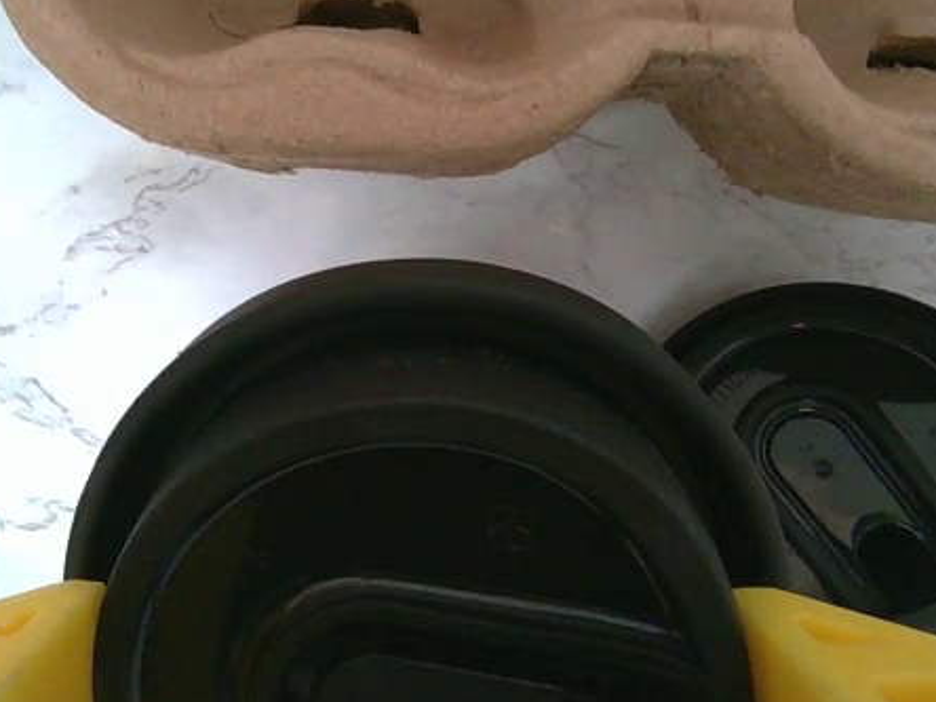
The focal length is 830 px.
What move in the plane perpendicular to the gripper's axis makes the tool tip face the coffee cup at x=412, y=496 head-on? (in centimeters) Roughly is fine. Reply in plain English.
Just 0 cm left and 2 cm up.

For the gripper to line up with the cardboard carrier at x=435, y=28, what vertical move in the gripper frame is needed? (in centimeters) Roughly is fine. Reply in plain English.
You need 5 cm up.

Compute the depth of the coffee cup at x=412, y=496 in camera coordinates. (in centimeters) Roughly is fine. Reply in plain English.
It's 8 cm away.

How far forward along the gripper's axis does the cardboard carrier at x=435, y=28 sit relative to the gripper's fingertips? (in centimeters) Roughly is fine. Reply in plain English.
About 10 cm.

